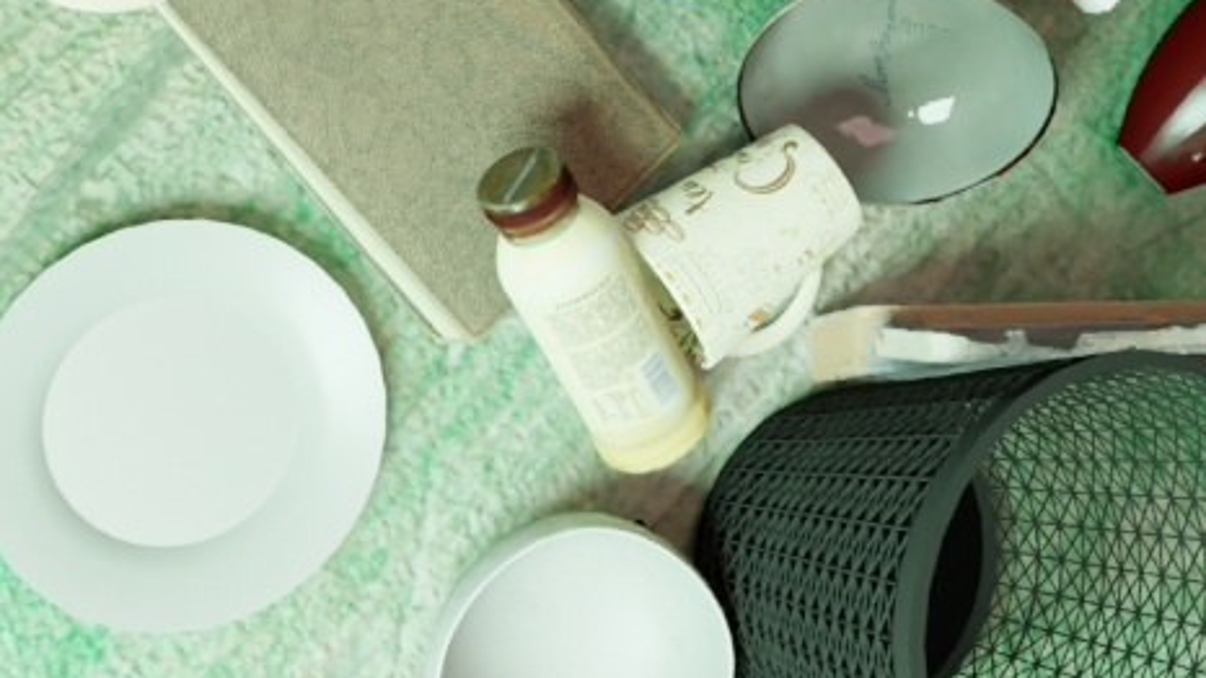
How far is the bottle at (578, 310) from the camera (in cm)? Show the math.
Edges: (504, 154), (683, 458)
Real size ≈ 15.5 cm
Size in pixels = √((683 − 504)² + (458 − 154)²) = 353 px
Focal length ≈ 2370 px
Depth = focal length × real size ÷ size in pixels = 2370 × 15.5 ÷ 353 = 104.1 cm
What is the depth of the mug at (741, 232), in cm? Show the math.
Edges: (665, 292), (853, 190)
Real size ≈ 9.9 cm
Size in pixels = √((853 − 665)² + (292 − 190)²) = 214 px
Depth = focal length × real size ÷ size in pixels = 2370 × 9.9 ÷ 214 = 109.6 cm
